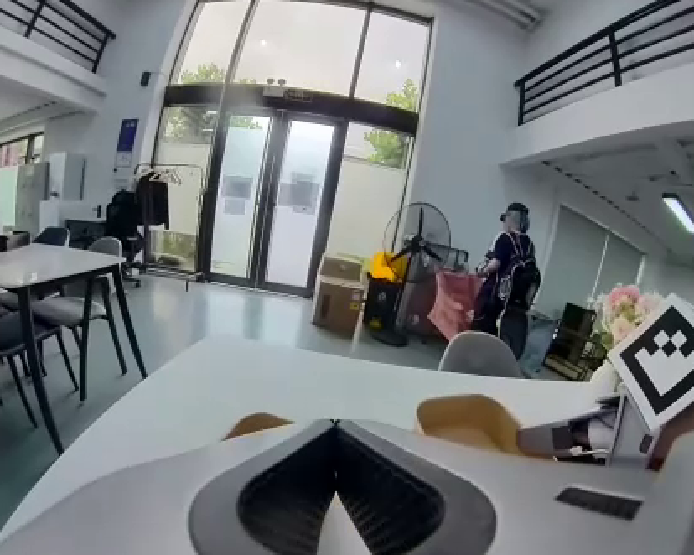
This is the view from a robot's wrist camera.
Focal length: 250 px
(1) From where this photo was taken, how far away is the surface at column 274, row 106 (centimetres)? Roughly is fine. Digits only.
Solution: 294
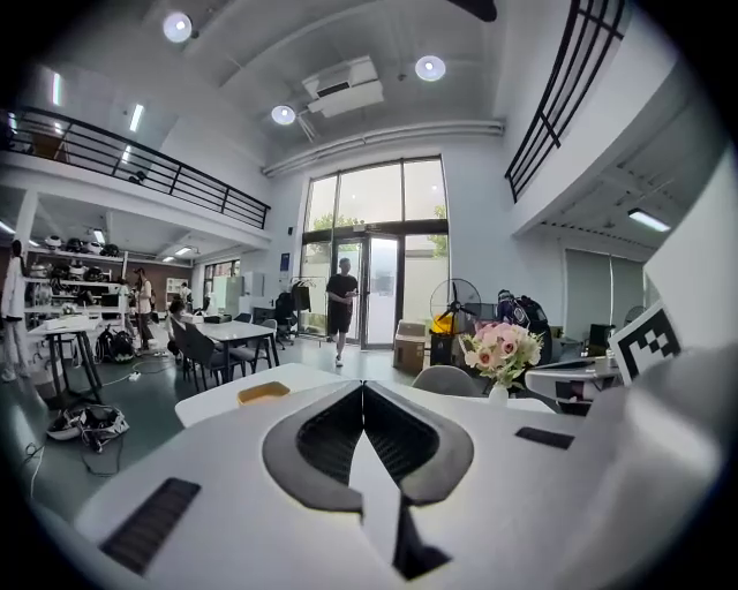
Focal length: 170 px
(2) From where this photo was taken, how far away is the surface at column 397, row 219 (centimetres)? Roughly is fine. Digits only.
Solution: 367
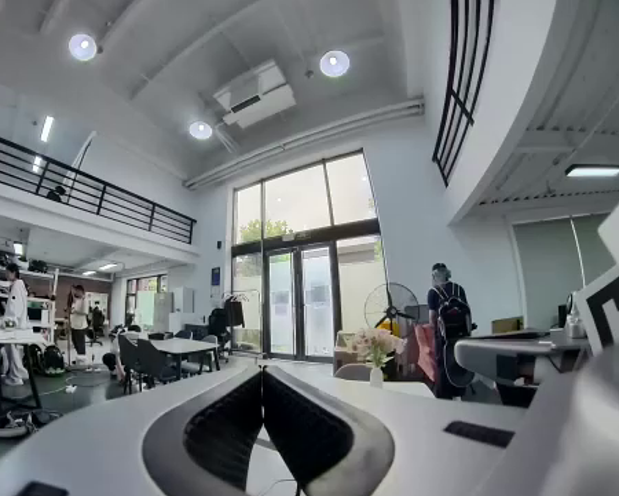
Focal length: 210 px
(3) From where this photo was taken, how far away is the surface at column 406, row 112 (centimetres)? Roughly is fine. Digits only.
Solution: 394
